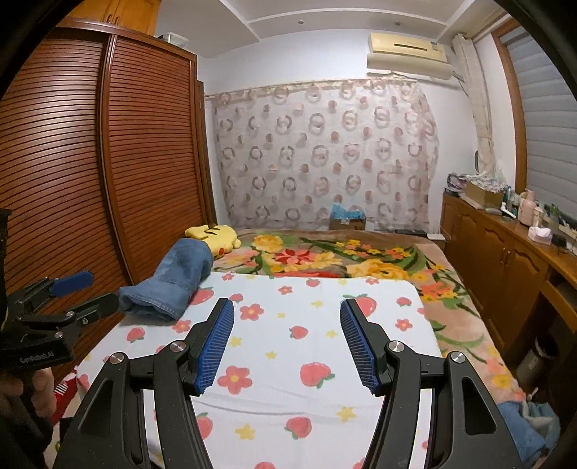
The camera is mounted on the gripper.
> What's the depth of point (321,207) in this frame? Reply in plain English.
Close to 220 centimetres.
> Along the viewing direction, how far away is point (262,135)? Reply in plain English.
It's roughly 202 centimetres from the lens.
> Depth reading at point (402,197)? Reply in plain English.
About 196 centimetres.
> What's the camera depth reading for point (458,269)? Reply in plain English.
157 centimetres, roughly.
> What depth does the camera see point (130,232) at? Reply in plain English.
Roughly 76 centimetres from the viewpoint.
